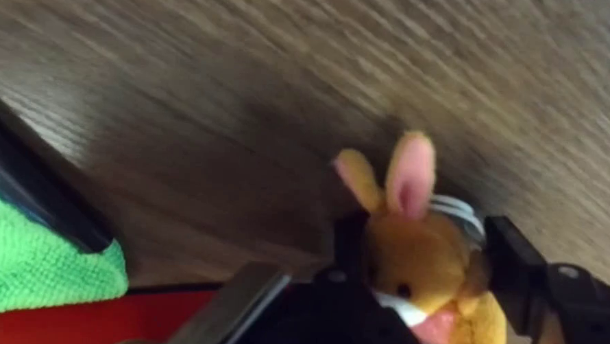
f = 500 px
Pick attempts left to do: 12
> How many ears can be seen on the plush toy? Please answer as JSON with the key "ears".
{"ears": 2}
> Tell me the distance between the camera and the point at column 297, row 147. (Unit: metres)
0.15m
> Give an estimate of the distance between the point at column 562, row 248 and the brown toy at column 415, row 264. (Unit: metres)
0.08m
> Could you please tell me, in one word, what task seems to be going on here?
Grasping
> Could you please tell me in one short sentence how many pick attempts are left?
There are 12 pick attempts left.
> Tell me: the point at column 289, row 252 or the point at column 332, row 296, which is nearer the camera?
the point at column 332, row 296
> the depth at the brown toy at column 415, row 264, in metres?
0.14m
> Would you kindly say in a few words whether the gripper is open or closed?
Partly open, around the toy
